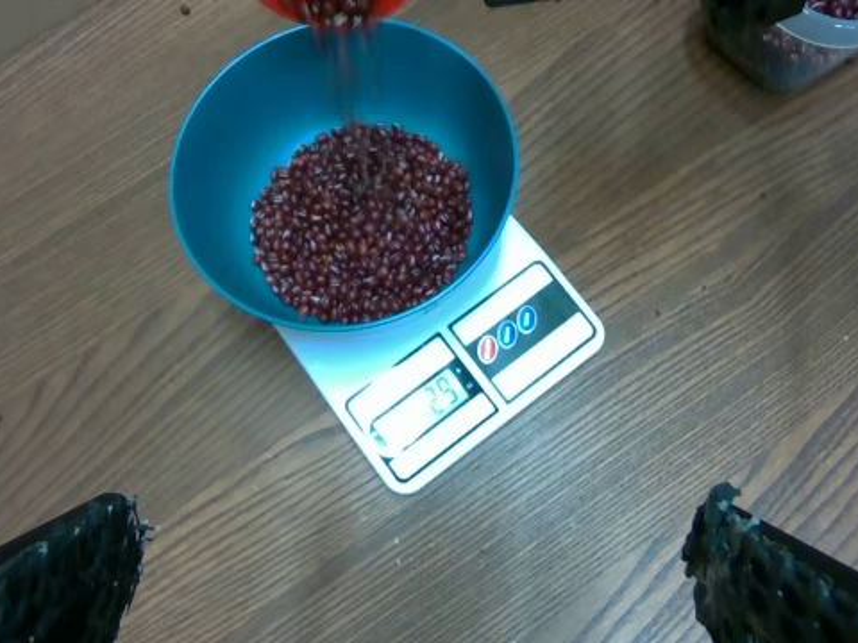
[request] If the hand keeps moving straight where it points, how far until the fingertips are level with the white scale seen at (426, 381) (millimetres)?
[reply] 211
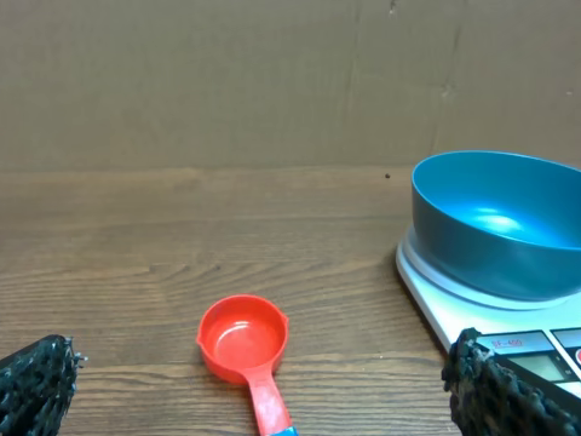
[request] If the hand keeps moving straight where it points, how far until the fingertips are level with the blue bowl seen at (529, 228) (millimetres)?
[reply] 264
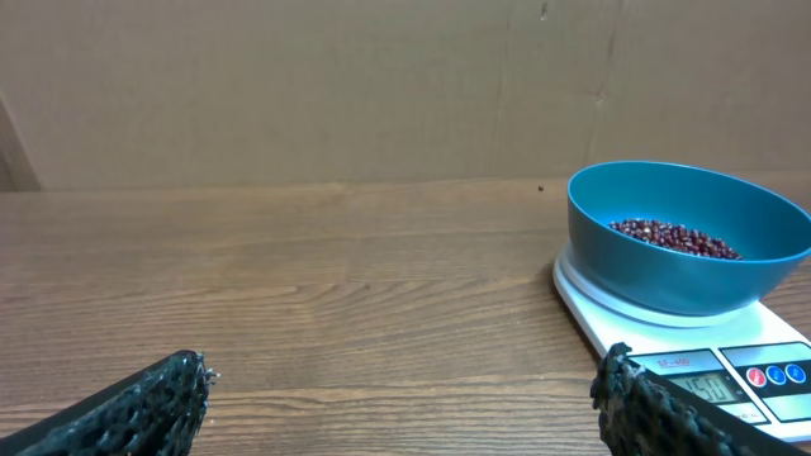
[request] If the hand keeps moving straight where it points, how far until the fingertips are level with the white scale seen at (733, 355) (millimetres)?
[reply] 153
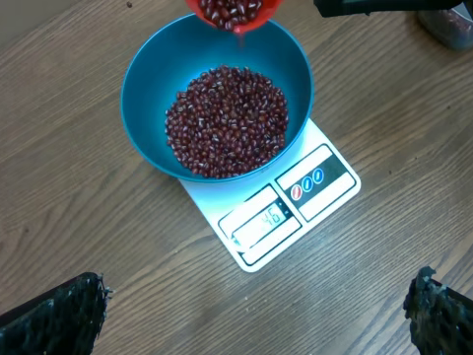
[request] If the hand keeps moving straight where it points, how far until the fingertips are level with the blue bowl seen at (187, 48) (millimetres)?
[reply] 277
